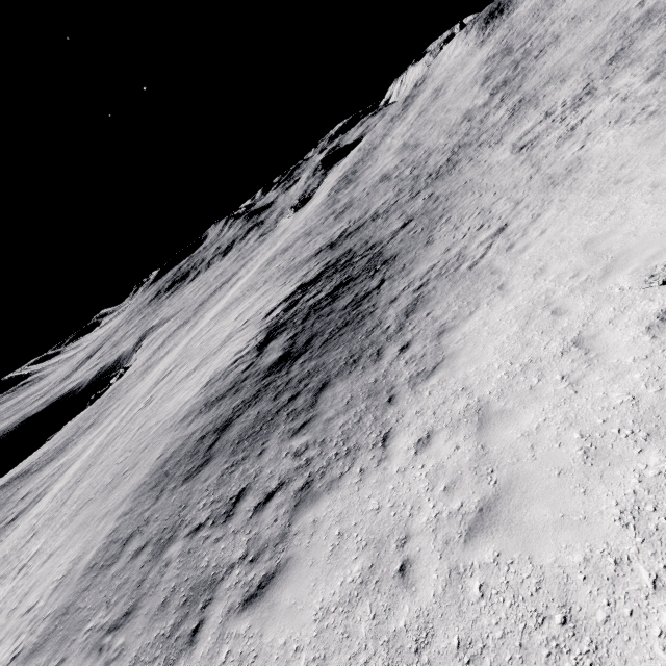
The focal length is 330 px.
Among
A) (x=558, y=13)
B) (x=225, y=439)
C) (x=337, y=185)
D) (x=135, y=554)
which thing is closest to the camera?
(x=135, y=554)

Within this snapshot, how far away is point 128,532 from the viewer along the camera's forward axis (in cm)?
995

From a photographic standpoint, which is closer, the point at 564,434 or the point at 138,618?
the point at 564,434

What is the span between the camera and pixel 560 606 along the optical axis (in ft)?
10.7

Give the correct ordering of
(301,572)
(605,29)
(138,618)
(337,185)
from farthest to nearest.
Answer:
(337,185) > (605,29) > (138,618) > (301,572)

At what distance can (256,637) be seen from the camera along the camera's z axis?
511 centimetres

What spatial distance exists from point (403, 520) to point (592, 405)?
330cm

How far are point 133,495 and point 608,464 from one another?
1349 centimetres

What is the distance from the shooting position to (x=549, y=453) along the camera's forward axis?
4621mm

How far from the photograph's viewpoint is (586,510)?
12.3 feet

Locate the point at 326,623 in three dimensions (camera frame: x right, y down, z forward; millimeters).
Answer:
(-95, 4070, 4660)

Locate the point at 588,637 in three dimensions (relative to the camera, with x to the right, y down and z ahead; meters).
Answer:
(2.27, 2.71, 2.96)

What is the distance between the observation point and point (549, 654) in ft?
9.97

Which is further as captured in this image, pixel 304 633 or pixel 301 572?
pixel 301 572

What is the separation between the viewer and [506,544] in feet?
13.3

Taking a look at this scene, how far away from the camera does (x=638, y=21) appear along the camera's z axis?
966 inches

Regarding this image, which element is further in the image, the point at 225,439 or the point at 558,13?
the point at 558,13

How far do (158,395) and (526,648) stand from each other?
24.8 meters

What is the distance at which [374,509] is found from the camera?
5871 mm

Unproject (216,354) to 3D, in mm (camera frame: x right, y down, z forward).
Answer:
(-7502, 1379, 21531)

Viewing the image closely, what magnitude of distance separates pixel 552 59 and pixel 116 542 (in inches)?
1898

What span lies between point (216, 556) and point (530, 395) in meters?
7.08

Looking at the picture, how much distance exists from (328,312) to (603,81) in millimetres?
22348
